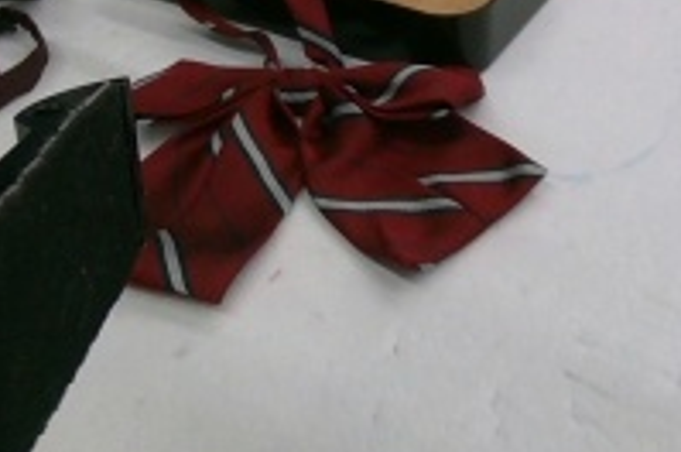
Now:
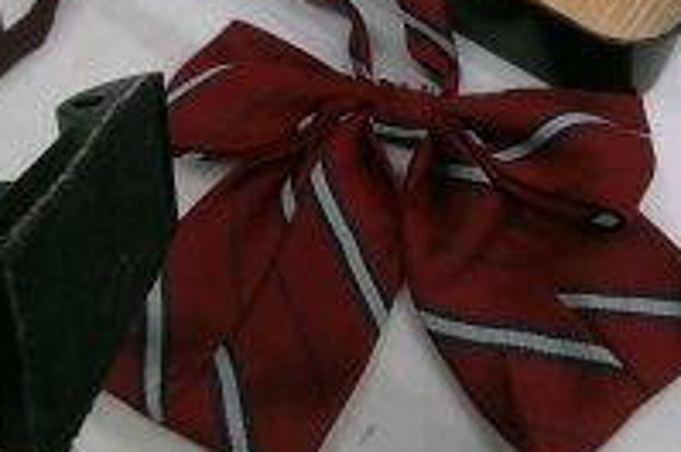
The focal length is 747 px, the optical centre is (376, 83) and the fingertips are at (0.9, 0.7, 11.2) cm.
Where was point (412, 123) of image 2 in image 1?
[306, 87]
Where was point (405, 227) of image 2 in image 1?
[303, 150]
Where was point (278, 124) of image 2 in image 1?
[208, 97]
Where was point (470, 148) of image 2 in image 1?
[348, 95]
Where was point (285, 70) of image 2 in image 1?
[214, 70]
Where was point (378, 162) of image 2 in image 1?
[282, 115]
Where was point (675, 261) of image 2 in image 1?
[499, 147]
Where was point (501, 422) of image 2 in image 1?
[375, 251]
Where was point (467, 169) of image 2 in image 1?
[346, 107]
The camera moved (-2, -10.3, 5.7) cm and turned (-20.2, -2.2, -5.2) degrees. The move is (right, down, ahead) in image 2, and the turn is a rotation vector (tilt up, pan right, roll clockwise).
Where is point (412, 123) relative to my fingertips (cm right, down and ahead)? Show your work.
In image 1: (306, 87)
Lens distortion: small
Corrected for the turn = (306, 87) rotated by (20.2, 2.2, 5.2) degrees = (344, -192)
Disparity in y = -192 - 123 = -315 px
Pixels from centre = -192 - 83 = -275 px
Depth = (focal length * move down - pixels from centre * move ahead) / disparity = (747 * (-10.3) - (-275) * 5.7) / (-315) = (-7694.1 - (-1567.5)) / (-315) = -6126.6 / (-315) = 19.4 cm
Right of the camera = (x - centre x) * depth / focal length = (412 - 376) * 19.4 / 747 = 0.9 cm
Down from the camera = (y - centre y) * depth / focal length = (123 - 83) * 19.4 / 747 = 1.0 cm
From the fingertips = (right, down, depth) - fingertips = (0.9, 1.0, 19.4) - (0.9, 0.7, 11.2) = (0.0, 0.3, 8.2) cm
Between the fingers? no
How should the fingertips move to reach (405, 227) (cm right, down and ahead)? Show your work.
In image 1: (303, 150)
Lens distortion: small
Corrected for the turn = (303, 150) rotated by (20.2, 2.2, 5.2) degrees = (337, -124)
Disparity in y = -124 - 227 = -351 px
Pixels from centre = -124 - 83 = -207 px
Depth = (focal length * move down - pixels from centre * move ahead) / disparity = (747 * (-10.3) - (-207) * 5.7) / (-351) = (-7694.1 - (-1179.9)) / (-351) = -6514.2 / (-351) = 18.6 cm
Right of the camera = (x - centre x) * depth / focal length = (405 - 376) * 18.6 / 747 = 0.7 cm
Down from the camera = (y - centre y) * depth / focal length = (227 - 83) * 18.6 / 747 = 3.6 cm
From the fingertips = (right, down, depth) - fingertips = (0.7, 3.6, 18.6) - (0.9, 0.7, 11.2) = (-0.2, 2.9, 7.4) cm
Between the fingers? no
